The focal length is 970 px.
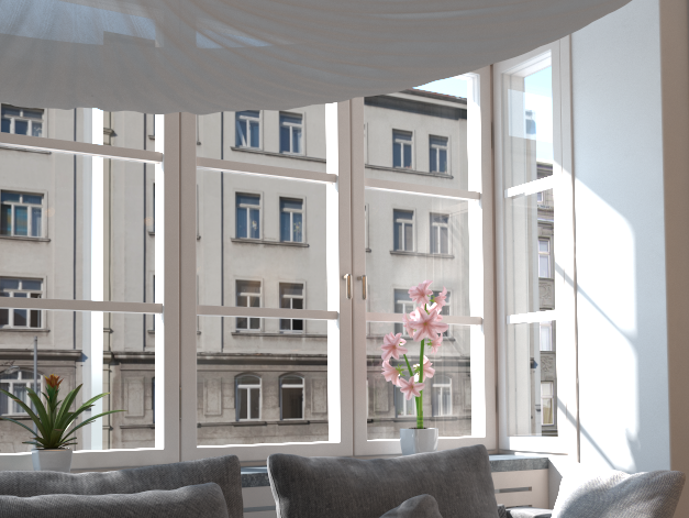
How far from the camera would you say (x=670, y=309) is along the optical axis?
3272 millimetres

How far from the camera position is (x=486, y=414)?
13.1 ft

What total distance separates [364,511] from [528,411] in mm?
28290

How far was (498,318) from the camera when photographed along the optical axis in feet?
13.4

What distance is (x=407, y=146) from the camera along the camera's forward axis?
54.4 metres

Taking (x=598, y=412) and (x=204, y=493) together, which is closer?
(x=204, y=493)

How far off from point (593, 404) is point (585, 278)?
1.55ft

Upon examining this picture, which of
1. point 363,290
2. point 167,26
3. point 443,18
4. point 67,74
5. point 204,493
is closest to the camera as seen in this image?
point 443,18

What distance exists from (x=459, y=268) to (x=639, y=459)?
5030cm

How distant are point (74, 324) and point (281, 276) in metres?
12.0

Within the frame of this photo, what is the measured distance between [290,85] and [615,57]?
2.60 meters

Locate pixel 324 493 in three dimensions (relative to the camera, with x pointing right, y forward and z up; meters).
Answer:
(-0.06, 2.89, -0.71)

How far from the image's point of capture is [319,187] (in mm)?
54250

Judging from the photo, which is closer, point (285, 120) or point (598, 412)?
point (598, 412)

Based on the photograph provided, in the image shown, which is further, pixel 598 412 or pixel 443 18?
pixel 598 412

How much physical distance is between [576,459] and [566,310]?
57 centimetres

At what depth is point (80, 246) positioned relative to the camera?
182 feet

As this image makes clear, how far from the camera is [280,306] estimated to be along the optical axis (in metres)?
53.4

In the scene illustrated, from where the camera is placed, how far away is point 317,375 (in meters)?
52.7

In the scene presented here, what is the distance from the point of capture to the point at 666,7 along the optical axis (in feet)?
11.3

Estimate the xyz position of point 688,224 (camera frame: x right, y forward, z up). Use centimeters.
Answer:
(120, 336, 12)

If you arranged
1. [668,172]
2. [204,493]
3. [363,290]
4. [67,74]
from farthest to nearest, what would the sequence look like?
[363,290]
[668,172]
[204,493]
[67,74]

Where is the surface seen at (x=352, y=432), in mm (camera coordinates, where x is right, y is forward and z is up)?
(29, 3690, -666)
